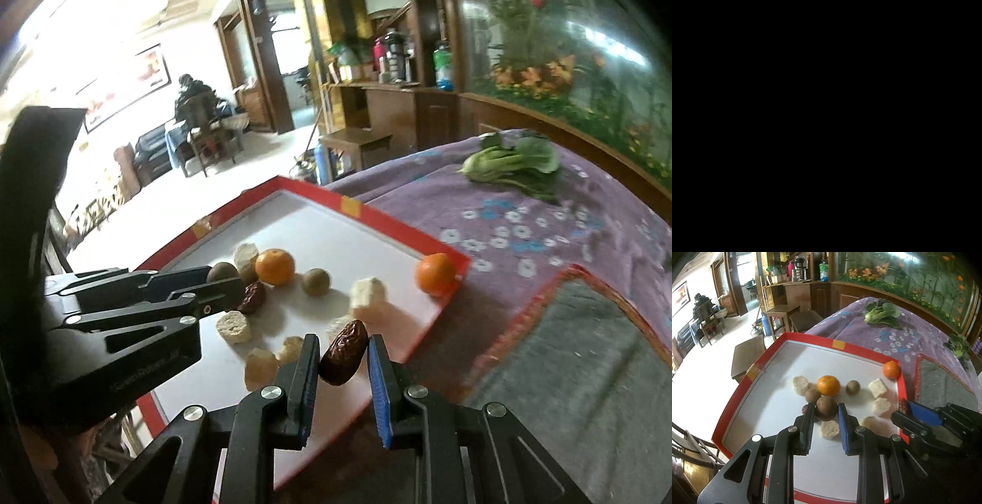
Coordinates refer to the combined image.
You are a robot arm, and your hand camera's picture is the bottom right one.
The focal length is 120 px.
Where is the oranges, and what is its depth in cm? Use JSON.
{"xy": [828, 385], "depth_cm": 16.1}
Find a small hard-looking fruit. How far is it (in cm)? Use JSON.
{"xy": [826, 408], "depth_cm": 11.2}
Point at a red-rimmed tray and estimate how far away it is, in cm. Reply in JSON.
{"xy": [868, 350], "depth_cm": 22.5}
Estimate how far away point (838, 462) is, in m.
0.124
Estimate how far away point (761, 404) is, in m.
0.168
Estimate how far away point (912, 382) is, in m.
0.213
